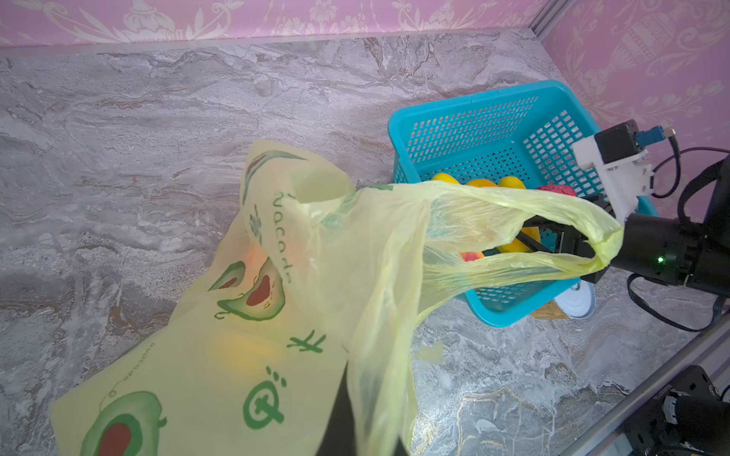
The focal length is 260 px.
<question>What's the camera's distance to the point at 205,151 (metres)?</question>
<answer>0.362 m</answer>
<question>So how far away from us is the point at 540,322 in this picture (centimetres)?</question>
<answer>39.0 cm</answer>
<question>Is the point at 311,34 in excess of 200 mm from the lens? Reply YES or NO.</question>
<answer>YES</answer>
